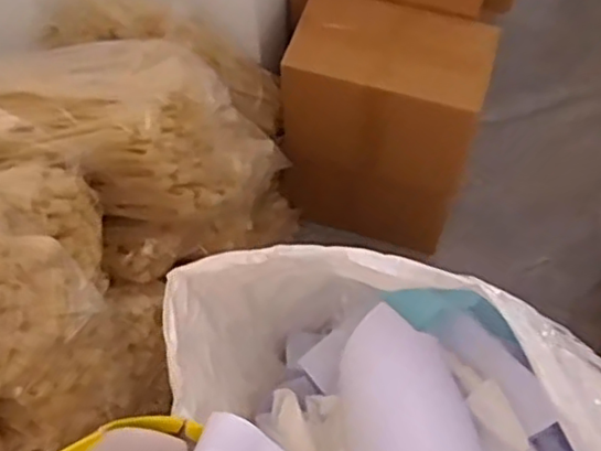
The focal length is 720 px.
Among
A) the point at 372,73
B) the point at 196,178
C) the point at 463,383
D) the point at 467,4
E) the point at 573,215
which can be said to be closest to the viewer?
the point at 463,383

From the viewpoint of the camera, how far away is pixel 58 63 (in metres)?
0.882

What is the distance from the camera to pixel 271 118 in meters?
1.291

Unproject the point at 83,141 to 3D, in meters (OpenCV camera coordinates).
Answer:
(-0.242, -0.093, 0.821)

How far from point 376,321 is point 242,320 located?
0.171m

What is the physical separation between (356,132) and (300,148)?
0.383 ft

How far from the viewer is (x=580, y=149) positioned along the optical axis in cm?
170.9

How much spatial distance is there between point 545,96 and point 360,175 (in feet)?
2.050

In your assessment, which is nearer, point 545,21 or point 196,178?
point 196,178

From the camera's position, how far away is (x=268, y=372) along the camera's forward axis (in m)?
0.794

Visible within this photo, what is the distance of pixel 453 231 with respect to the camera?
4.654 ft

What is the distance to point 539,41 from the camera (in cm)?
180.8

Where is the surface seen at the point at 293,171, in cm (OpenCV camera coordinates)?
(-1.2, -10.1, 136.9)

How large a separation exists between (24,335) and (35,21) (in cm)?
62.6

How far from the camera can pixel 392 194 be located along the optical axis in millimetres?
1350

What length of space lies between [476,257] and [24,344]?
0.939m

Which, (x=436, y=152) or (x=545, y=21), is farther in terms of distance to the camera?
(x=545, y=21)

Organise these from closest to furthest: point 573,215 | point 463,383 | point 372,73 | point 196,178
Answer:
1. point 463,383
2. point 196,178
3. point 372,73
4. point 573,215

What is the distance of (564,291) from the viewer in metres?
1.401

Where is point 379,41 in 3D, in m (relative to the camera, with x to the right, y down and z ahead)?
(0.128, -0.296, 1.178)

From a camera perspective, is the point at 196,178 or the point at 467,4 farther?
the point at 467,4

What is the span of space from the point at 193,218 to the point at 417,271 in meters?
0.470

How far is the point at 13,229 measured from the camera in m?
0.767
